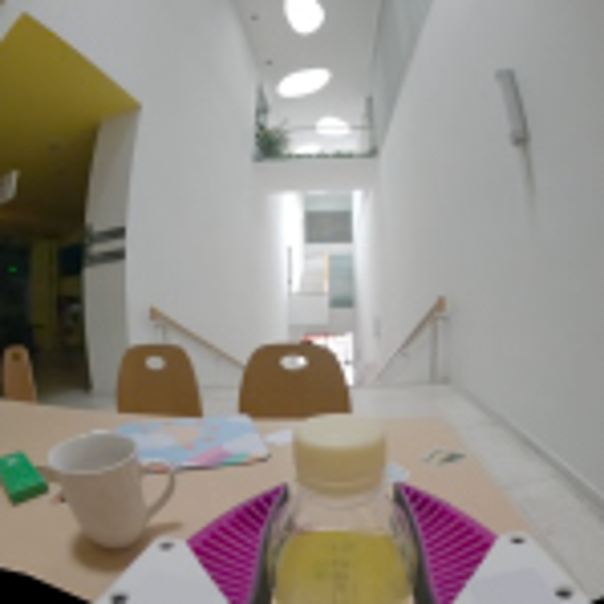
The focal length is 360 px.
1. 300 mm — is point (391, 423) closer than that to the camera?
no
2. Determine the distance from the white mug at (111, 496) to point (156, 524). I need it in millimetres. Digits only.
83
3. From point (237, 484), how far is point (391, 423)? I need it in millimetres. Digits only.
304
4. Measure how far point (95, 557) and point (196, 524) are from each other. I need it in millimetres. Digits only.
116
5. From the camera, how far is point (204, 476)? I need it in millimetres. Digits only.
397
